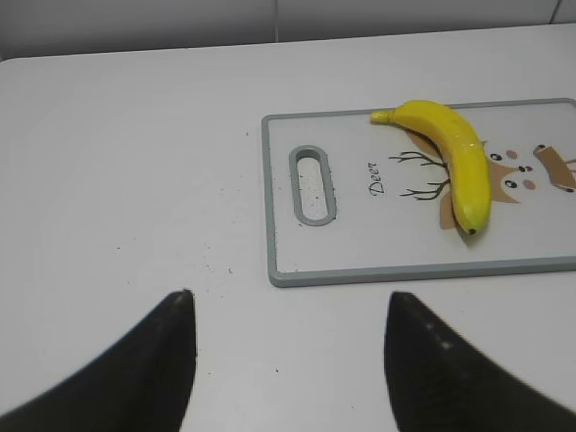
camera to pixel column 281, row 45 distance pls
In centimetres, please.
Its depth is about 67.7 centimetres.

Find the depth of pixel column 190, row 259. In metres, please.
Looks like 0.439 metres.

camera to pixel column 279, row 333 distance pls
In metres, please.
I'd say 0.391 metres.

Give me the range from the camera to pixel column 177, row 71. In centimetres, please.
About 63.8 centimetres.

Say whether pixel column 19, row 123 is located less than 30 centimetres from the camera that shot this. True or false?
False

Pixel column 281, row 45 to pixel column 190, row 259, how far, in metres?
It comes to 0.377 metres.

